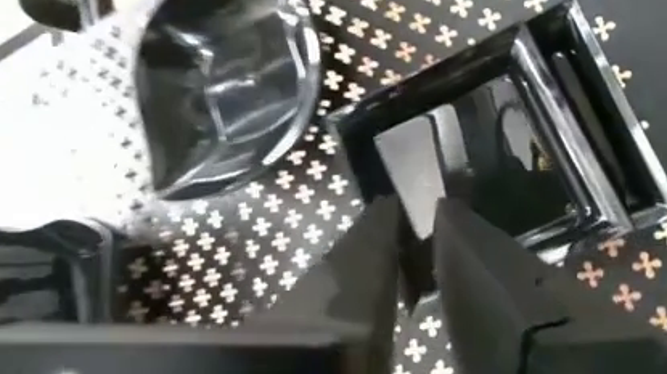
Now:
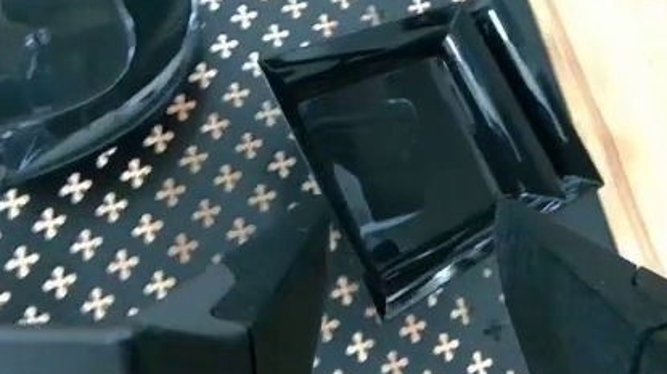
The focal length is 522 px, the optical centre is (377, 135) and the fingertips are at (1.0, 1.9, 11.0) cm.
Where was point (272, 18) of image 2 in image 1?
[403, 37]
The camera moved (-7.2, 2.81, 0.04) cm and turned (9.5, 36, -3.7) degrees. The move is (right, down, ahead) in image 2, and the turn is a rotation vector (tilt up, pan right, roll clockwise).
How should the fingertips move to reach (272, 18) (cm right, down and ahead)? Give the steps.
Match in image 1: (403, 37)
Lens distortion: small
Corrected for the turn = (403, 37) rotated by (-9.5, -36, 3.7) degrees = (44, 108)
Disparity in x = 44 − 272 = -228 px
Pixels from centre = 44 − 377 = -333 px
Depth = (focal length × move right − pixels from centre × move ahead) / disparity = (522 × (-7.2) − (-333) × 0.04) / (-228) = (-3758.4 − (-13.32)) / (-228) = -3745.08 / (-228) = 16.4 cm
Right of the camera = (x − centre x) × depth / focal length = (272 − 377) × 16.4 / 522 = -3.3 cm
Down from the camera = (y − centre y) × depth / focal length = (18 − 135) × 16.4 / 522 = -3.7 cm
Offset = (right, down, depth) − fingertips = (-3.3, -3.7, 16.4) − (1.0, 1.9, 11.0) = (-4.3, -5.6, 5.4) cm
Between the fingers? no
